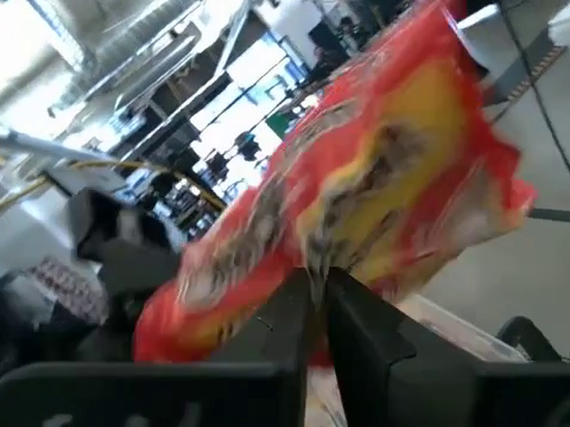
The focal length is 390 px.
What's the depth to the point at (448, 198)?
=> 11.3 centimetres
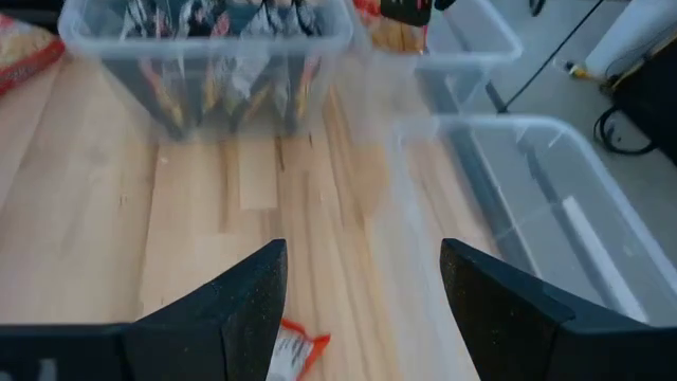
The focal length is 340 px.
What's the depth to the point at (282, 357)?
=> 27.8 centimetres
